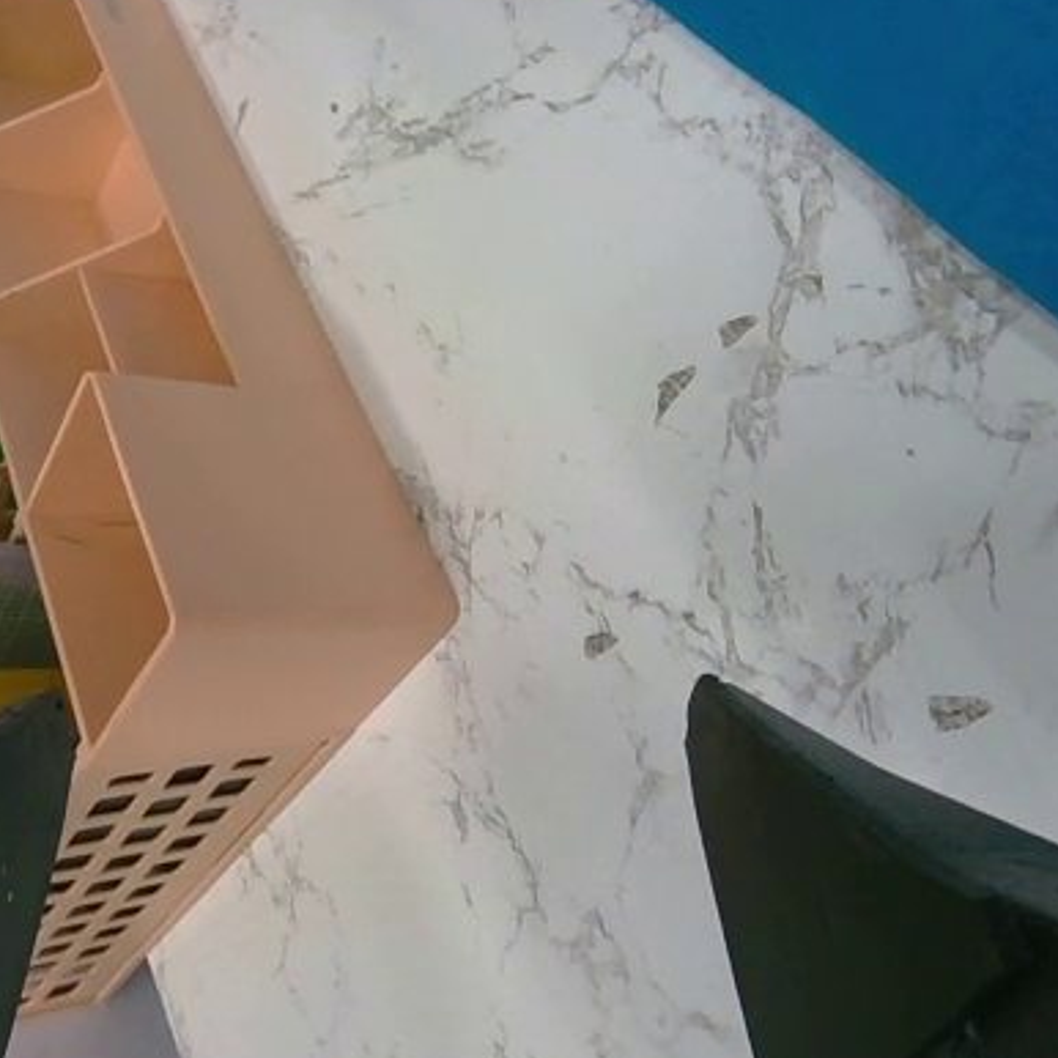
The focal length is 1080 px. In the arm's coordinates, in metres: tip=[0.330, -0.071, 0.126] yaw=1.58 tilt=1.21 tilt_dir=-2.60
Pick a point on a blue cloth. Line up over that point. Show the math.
Blue cloth: pixel (1040, 72)
Spot straight below the gripper: (827, 684)
Offset right in the image: about 0.047 m
Offset up in the image: about 0.105 m
Image right, in the arm's axes = (cos(yaw), sin(yaw)) = (cos(1.58), sin(1.58)) = (-0.009, 1.000)
Image up, in the arm's axes = (-sin(yaw), cos(yaw)) = (-1.000, -0.009)
Move = offset right * image right + offset up * image up = 0.047 * (-0.009, 1.000) + 0.105 * (-1.000, -0.009) = (-0.105, 0.046) m
Goal = tip + move = (0.330, -0.071) + (-0.105, 0.046) = (0.225, -0.025) m
Distance to move = sqrt((-0.105)^2 + 0.046^2) = 0.115 m
Lined up to begin with (within 0.02 m)? 0.115 >= 0.02, so no
